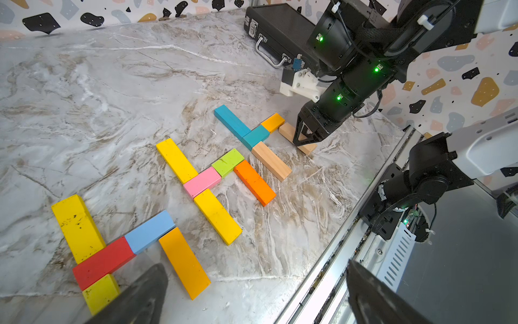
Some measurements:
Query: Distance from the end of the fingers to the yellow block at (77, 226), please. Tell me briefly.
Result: Close to 28 cm.
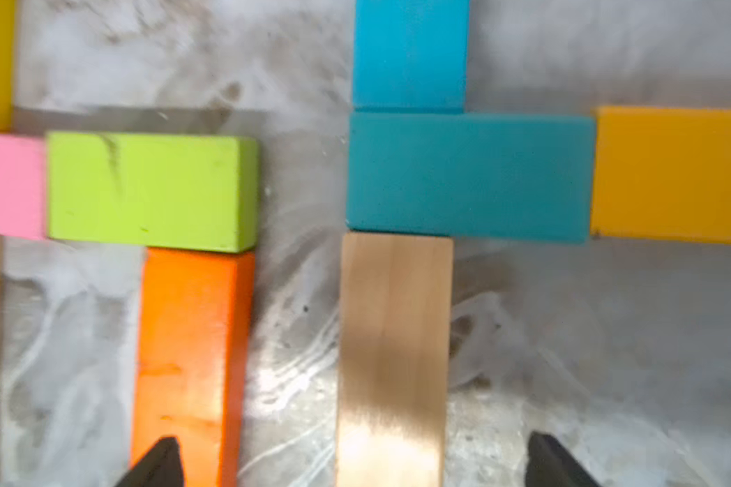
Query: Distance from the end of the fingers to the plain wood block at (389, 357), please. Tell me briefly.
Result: Close to 3 cm.
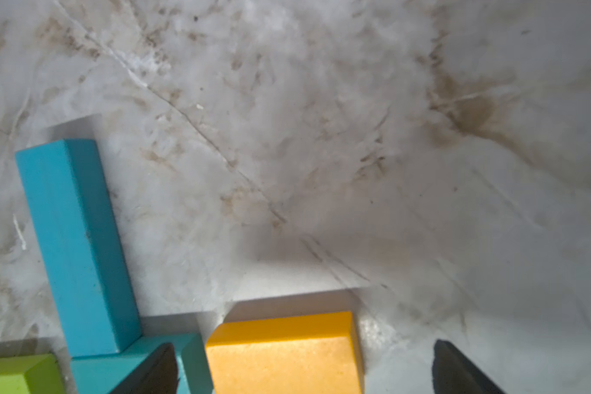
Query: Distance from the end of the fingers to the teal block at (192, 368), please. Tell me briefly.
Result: Close to 6 cm.
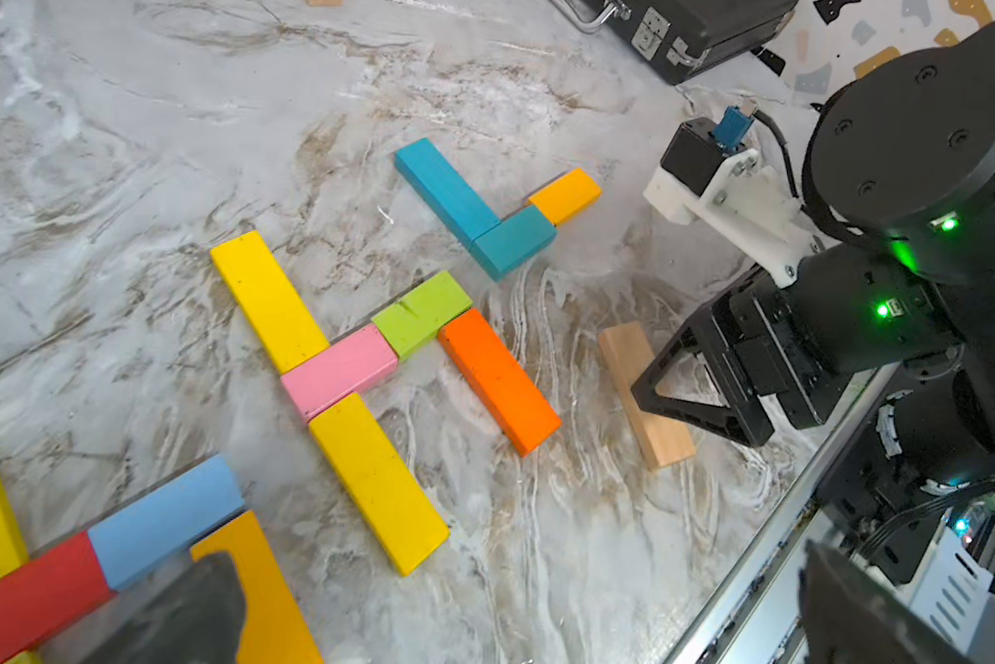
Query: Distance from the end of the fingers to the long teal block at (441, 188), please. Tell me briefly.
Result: Close to 33 cm.
